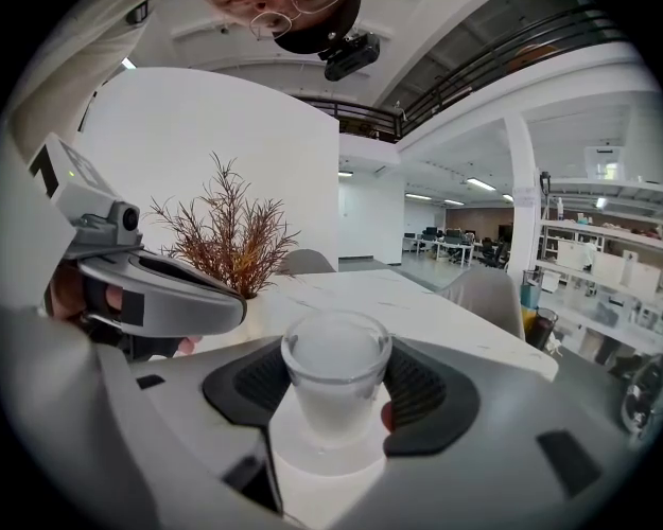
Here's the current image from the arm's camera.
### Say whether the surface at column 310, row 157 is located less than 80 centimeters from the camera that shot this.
Nope

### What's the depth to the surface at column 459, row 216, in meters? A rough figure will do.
I'd say 4.34 meters.

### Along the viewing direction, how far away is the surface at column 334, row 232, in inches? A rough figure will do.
It's roughly 59 inches from the lens.

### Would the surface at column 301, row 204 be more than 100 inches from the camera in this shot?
Nope

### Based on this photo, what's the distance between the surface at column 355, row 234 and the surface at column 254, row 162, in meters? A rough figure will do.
Around 3.55 meters.

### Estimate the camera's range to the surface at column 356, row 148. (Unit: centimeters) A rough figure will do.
Estimated at 273 centimeters.

